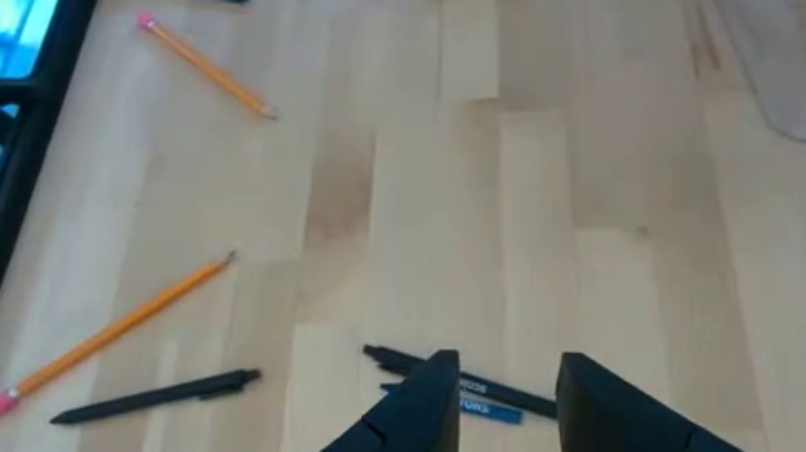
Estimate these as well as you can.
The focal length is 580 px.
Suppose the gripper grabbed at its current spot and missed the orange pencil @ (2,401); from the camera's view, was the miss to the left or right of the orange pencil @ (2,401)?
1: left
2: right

2

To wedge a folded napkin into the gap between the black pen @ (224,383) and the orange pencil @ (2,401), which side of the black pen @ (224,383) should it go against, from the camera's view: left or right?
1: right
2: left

2

